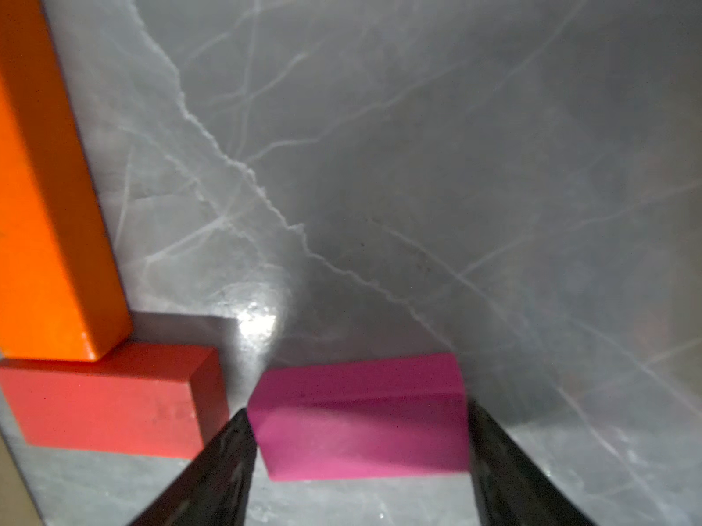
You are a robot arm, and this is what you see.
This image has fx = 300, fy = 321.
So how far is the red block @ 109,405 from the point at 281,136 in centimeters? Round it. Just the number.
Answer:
9
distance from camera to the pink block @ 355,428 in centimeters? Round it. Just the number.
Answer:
8
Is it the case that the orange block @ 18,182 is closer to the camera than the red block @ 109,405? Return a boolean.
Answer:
True
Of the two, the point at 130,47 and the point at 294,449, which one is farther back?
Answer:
point at 294,449
